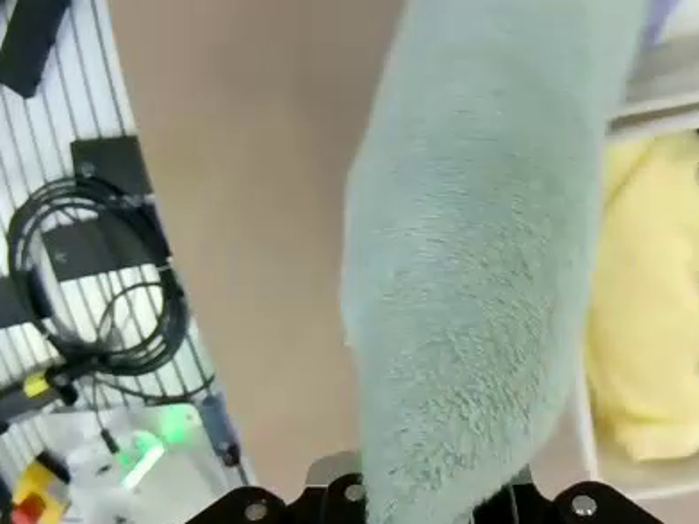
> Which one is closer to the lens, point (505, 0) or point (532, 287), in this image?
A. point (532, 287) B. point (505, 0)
A.
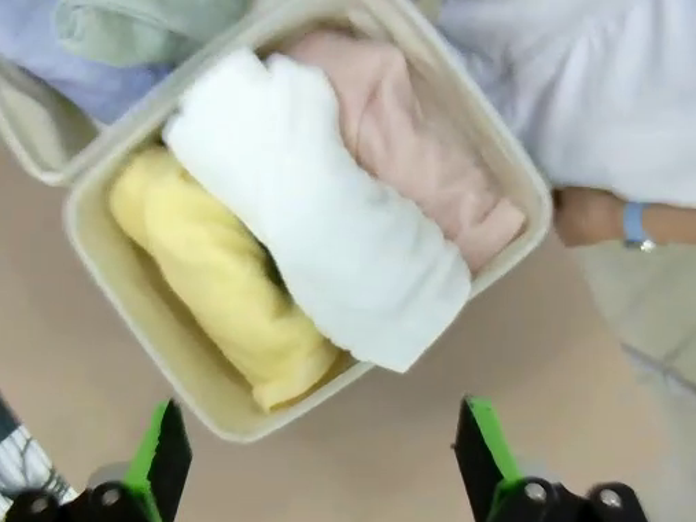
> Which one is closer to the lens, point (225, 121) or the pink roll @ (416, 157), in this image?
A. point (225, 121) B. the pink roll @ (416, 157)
A.
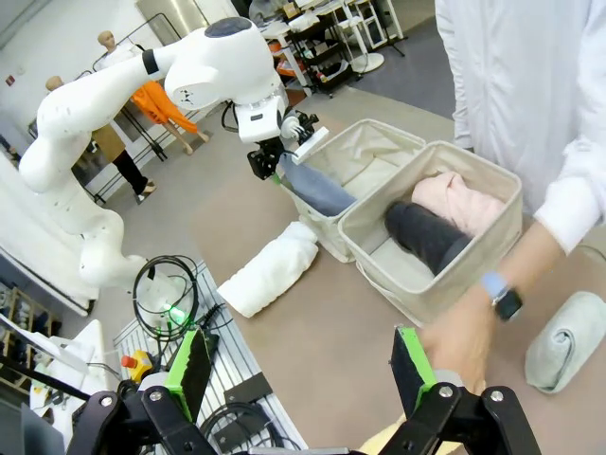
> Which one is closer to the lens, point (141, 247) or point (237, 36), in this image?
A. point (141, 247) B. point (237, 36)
B.
